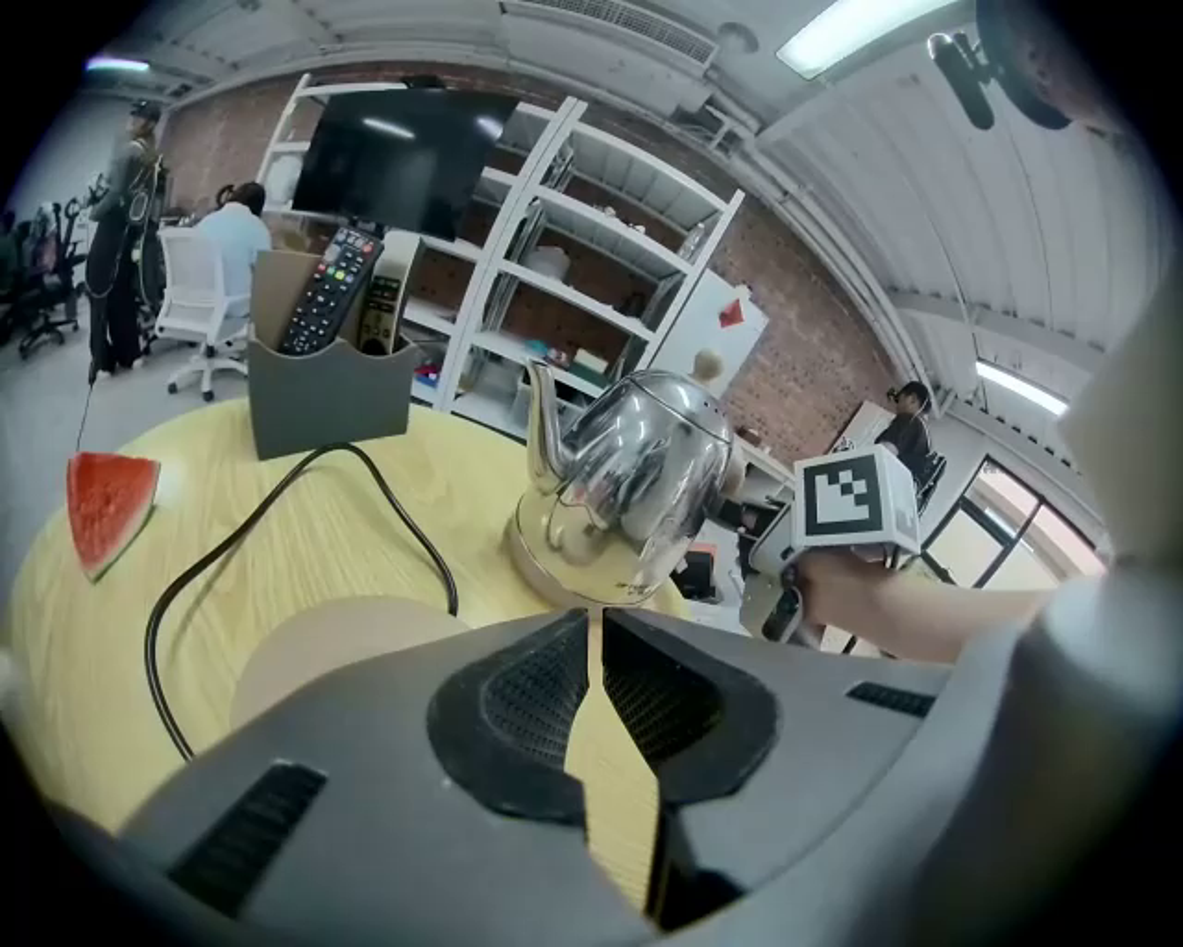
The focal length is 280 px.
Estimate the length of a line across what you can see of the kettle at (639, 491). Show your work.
Real span: about 13.8 cm
Edges: (530, 478), (717, 501)
Span in the image = sqrt((717 - 530)^2 + (501 - 478)^2) = 188 px
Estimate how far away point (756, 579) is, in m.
0.205
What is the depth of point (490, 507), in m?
0.272
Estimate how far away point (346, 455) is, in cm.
21.6
